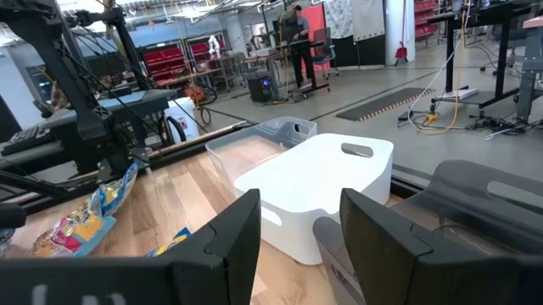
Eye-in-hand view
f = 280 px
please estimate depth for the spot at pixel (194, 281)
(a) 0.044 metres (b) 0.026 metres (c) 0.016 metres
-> (a)
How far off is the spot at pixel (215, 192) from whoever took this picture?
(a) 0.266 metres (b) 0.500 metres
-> (b)
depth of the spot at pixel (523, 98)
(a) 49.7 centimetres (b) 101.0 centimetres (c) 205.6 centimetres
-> (c)
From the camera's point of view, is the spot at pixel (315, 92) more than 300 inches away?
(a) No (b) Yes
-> (a)
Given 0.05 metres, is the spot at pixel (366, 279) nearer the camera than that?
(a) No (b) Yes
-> (a)
